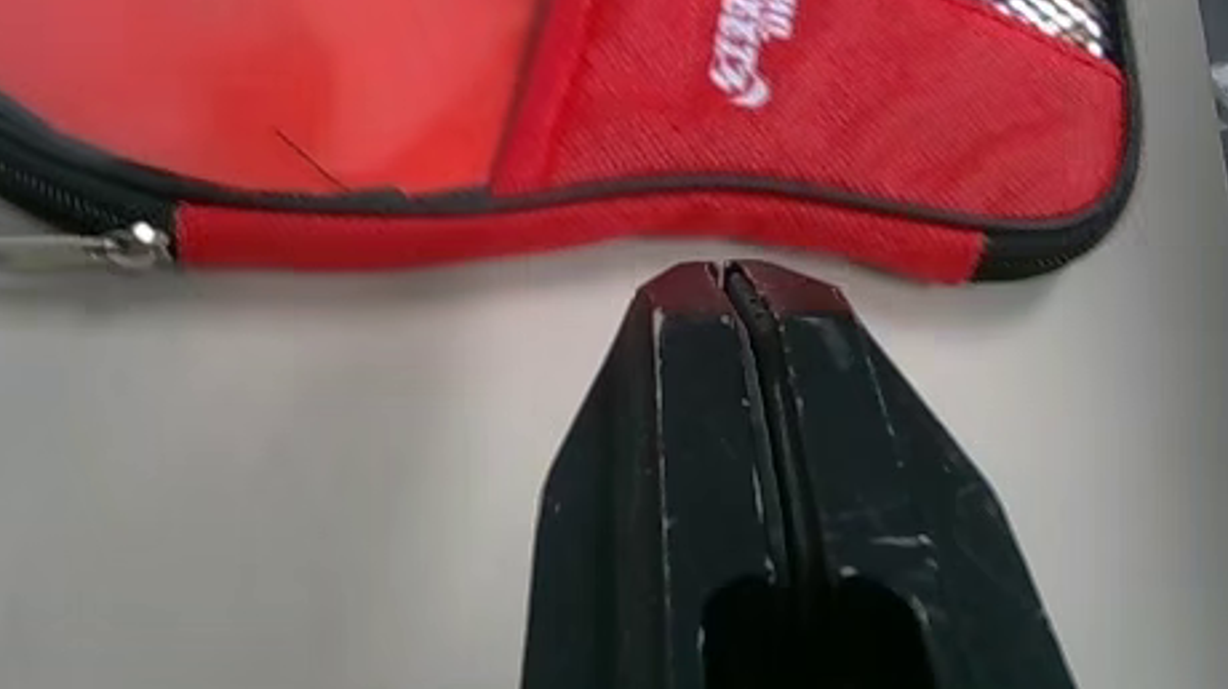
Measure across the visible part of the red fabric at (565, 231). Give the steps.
Real size ≈ 14.4 cm
Edges: (177, 223), (980, 240)
Size in pixels = √((980 - 177)² + (240 - 223)²) = 803 px
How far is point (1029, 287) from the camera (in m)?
0.216
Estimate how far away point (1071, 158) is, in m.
0.216
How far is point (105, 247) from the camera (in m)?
0.172
